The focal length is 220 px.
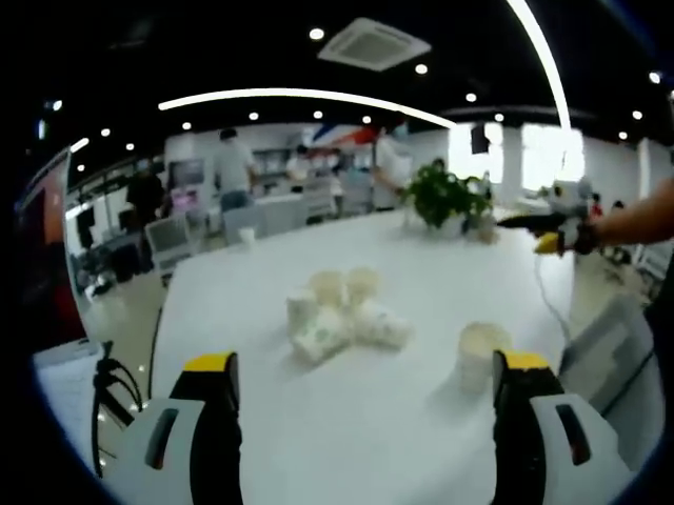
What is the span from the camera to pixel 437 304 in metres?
0.483

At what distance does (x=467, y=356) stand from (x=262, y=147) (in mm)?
5312

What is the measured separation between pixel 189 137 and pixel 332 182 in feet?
11.721

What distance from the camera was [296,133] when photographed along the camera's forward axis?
15.023 feet

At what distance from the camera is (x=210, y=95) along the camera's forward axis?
2.055 metres

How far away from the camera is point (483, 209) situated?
2.737 ft

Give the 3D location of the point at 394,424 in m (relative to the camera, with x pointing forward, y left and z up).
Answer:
(0.227, -0.044, -0.212)

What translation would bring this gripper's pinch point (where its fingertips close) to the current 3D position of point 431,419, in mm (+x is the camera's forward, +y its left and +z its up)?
(103, -96, -159)

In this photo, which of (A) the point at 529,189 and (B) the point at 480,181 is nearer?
(B) the point at 480,181

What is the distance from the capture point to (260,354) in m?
0.350

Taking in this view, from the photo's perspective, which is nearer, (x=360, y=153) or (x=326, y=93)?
(x=326, y=93)

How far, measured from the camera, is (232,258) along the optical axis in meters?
0.827

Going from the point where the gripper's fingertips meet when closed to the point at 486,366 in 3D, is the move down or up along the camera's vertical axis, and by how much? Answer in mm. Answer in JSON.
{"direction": "down", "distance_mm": 81}

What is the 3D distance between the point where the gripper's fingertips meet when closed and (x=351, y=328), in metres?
0.250

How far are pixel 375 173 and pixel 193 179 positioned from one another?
2.347m

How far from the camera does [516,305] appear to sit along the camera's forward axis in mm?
438

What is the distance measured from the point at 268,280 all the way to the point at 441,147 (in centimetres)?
605.6

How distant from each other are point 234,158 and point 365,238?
6.336ft

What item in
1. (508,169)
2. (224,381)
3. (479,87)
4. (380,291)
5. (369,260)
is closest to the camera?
(224,381)

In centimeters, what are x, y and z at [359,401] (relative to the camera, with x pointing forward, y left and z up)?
(26.7, 0.0, -19.8)

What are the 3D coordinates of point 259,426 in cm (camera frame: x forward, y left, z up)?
(21.4, 13.4, -22.5)

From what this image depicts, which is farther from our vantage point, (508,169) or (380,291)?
(508,169)

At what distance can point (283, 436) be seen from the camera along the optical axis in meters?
0.207

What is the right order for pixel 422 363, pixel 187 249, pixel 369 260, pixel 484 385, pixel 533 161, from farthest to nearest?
pixel 533 161 → pixel 187 249 → pixel 369 260 → pixel 422 363 → pixel 484 385

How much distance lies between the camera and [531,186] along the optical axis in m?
3.814

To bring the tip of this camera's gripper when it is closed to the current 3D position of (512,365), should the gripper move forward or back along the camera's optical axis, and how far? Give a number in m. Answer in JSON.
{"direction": "back", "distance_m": 0.051}

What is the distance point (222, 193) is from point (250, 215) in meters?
1.396
